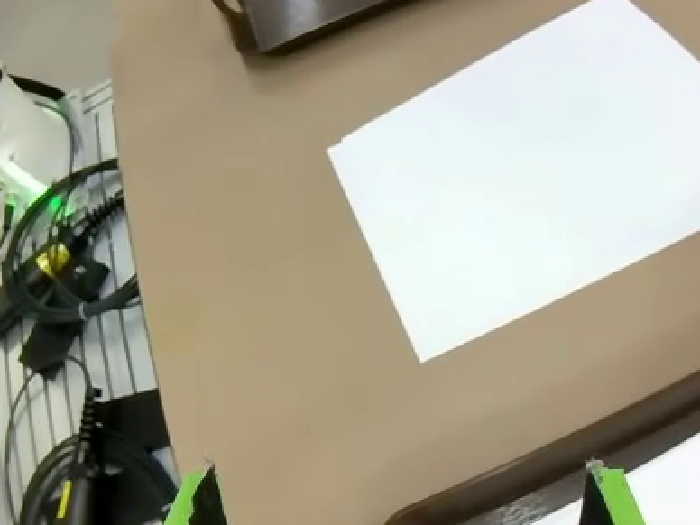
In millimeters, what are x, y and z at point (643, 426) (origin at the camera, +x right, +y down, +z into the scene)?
(182, 102, 367)

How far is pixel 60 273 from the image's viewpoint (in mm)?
742

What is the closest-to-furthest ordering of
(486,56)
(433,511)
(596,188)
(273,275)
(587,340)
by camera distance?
(433,511), (587,340), (596,188), (273,275), (486,56)

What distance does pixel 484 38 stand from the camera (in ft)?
1.832

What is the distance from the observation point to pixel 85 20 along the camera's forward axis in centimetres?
241.2

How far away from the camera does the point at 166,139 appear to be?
612 mm

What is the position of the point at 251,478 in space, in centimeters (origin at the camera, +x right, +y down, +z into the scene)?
(-7.0, 15.0, 43.4)

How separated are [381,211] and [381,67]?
156 millimetres

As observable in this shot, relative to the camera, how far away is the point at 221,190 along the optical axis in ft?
1.840

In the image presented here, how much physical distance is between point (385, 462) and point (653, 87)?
36.8 centimetres

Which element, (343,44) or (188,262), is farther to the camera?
(343,44)

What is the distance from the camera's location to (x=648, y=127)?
0.471 meters

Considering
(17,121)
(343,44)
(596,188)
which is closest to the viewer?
(596,188)

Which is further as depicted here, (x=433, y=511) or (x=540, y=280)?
(x=540, y=280)

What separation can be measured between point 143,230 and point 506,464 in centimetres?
37.3

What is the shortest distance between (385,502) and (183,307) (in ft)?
0.750

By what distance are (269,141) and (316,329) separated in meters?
0.191

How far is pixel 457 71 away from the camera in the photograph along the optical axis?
21.63 inches

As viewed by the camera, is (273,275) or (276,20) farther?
(276,20)

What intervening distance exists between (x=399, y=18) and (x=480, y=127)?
0.534 feet

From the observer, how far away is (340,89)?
0.576 m

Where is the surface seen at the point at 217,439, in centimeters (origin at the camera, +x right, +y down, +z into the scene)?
(-9.8, 12.7, 45.5)

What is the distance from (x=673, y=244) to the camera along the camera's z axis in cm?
42.3
